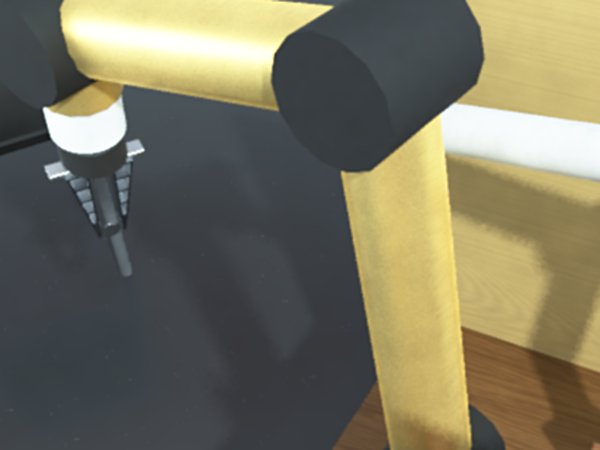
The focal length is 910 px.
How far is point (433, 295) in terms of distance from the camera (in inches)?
28.12

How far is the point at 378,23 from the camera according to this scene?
59.3 centimetres

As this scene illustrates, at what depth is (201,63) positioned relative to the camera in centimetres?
69.7

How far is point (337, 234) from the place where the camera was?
238.7 cm

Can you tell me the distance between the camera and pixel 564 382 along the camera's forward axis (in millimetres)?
1090

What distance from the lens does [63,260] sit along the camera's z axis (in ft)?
7.85

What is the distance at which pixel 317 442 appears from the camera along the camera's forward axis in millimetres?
1875
